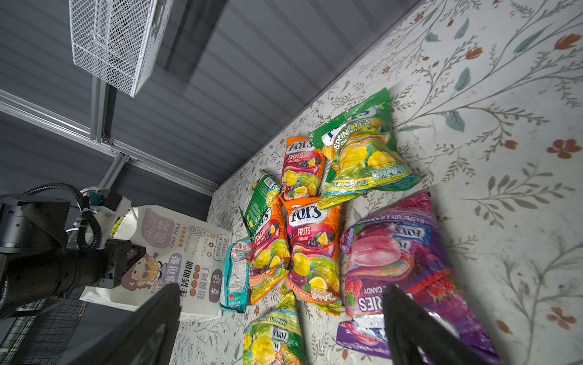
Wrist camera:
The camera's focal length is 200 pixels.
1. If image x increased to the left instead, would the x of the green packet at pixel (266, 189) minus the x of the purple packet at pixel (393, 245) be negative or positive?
Positive
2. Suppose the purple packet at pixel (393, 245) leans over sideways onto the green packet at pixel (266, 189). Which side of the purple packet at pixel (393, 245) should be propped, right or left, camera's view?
Left
